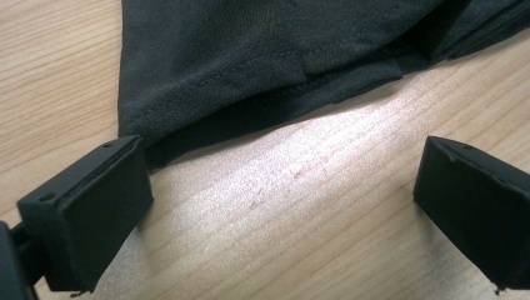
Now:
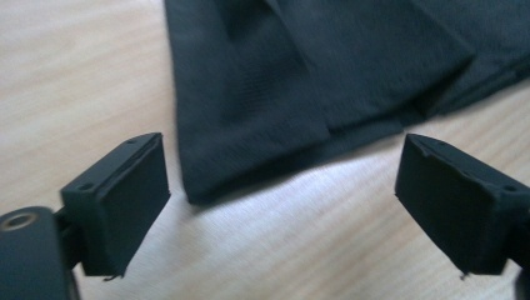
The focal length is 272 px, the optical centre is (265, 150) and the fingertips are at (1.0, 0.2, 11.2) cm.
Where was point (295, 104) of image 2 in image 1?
[262, 41]
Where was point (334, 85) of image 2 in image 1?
[315, 22]
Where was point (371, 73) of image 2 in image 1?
[361, 2]
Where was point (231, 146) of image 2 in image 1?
[176, 93]
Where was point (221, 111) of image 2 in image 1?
[173, 57]
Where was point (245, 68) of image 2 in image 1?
[202, 1]
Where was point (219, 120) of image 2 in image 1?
[169, 67]
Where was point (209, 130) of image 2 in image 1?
[154, 78]
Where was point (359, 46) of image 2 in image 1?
out of view
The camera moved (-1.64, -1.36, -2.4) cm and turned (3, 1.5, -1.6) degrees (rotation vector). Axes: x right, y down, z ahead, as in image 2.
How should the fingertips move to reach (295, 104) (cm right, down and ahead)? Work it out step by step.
Same point in image 1: (262, 41)
Lens distortion: small
Corrected for the turn = (262, 41) rotated by (-3, -1.5, 1.6) degrees = (258, 57)
Parallax in y = 57 - 104 = -47 px
Pixels from centre = 57 - 150 = -93 px
Depth = (focal length * move down - pixels from centre * move ahead) / parallax = (272 * (-1.36) - (-93) * (-2.4)) / (-47) = (-369.92 - 223.2) / (-47) = -593.12 / (-47) = 12.6 cm
Right of the camera = (x - centre x) * depth / focal length = (295 - 265) * 12.6 / 272 = 1.4 cm
Down from the camera = (y - centre y) * depth / focal length = (104 - 150) * 12.6 / 272 = -2.1 cm
Offset = (right, down, depth) - fingertips = (1.4, -2.1, 12.6) - (1.0, 0.2, 11.2) = (0.4, -2.3, 1.4) cm
Between the fingers? no
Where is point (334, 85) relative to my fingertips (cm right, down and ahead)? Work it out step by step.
Same point in image 1: (315, 22)
Lens distortion: small
Corrected for the turn = (315, 22) rotated by (-3, -1.5, 1.6) degrees = (310, 41)
Parallax in y = 41 - 85 = -44 px
Pixels from centre = 41 - 150 = -109 px
Depth = (focal length * move down - pixels from centre * move ahead) / parallax = (272 * (-1.36) - (-109) * (-2.4)) / (-44) = (-369.92 - 261.6) / (-44) = -631.52 / (-44) = 14.4 cm
Right of the camera = (x - centre x) * depth / focal length = (334 - 265) * 14.4 / 272 = 3.7 cm
Down from the camera = (y - centre y) * depth / focal length = (85 - 150) * 14.4 / 272 = -3.4 cm
Offset = (right, down, depth) - fingertips = (3.7, -3.4, 14.4) - (1.0, 0.2, 11.2) = (2.7, -3.6, 3.2) cm
Between the fingers? no
